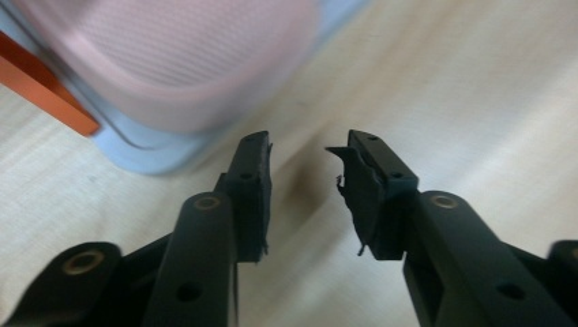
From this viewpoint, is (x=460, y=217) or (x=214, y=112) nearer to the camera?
(x=460, y=217)

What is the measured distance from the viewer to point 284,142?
13.1cm

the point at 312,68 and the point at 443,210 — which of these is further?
the point at 312,68

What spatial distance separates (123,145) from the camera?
0.394 ft

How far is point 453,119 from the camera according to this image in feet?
0.442

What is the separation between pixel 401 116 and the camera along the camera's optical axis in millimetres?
134

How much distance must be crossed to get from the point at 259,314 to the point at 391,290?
0.188 ft

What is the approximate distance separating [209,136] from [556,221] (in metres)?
0.160

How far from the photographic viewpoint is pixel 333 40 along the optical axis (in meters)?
0.136

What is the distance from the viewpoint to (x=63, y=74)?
4.81 inches

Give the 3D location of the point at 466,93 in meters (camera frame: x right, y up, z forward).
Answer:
(0.082, 0.033, 0.136)

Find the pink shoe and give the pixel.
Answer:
[169, 61]

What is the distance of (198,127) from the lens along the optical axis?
126 mm

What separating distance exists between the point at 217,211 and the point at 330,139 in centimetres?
7.4

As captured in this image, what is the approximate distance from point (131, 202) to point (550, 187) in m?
0.186

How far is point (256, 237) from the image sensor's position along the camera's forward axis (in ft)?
0.268

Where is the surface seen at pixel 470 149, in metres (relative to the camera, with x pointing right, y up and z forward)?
(0.083, 0.007, 0.134)

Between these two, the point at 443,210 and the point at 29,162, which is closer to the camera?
the point at 443,210
